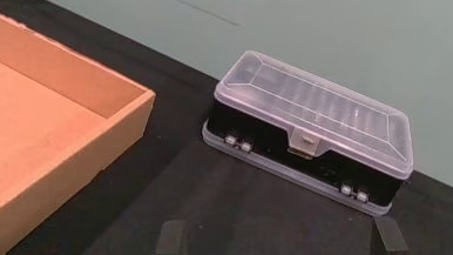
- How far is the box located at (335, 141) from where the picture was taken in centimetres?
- Depth: 33.0 centimeters.
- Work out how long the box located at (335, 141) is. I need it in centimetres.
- Around 15.2 centimeters, longest side.
